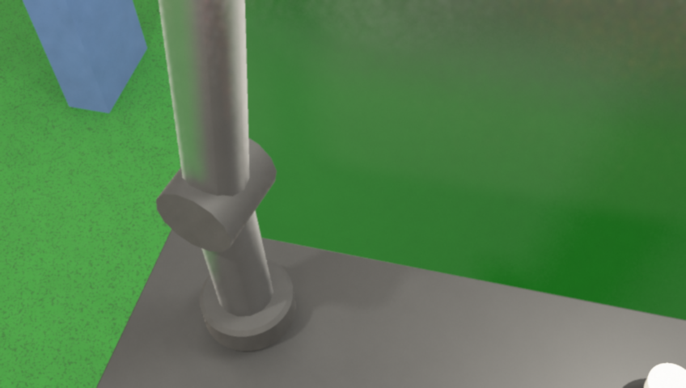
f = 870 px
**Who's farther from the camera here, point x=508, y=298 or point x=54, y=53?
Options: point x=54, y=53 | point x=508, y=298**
point x=54, y=53

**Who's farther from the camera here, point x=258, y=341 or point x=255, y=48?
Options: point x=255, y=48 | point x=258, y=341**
point x=255, y=48

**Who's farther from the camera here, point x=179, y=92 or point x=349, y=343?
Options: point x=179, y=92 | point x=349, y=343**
point x=349, y=343

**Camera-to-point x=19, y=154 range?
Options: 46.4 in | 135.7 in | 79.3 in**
79.3 in

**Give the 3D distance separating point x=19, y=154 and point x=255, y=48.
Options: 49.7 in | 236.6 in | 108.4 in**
49.7 in

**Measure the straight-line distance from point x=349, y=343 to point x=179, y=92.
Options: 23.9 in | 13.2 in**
13.2 in

